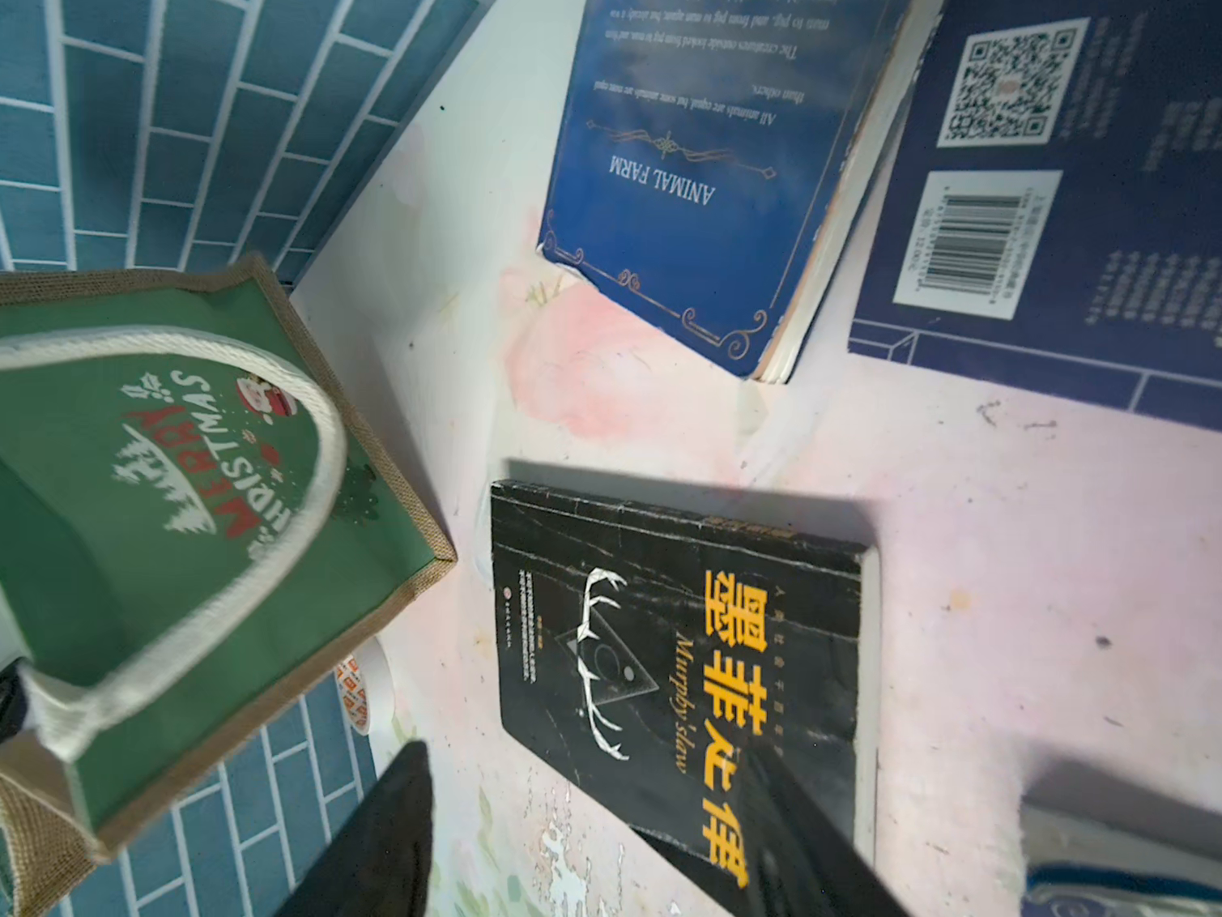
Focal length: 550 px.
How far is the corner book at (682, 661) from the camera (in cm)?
24.0
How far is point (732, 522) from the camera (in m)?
0.216
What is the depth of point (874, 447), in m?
0.178
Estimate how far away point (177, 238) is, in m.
0.485
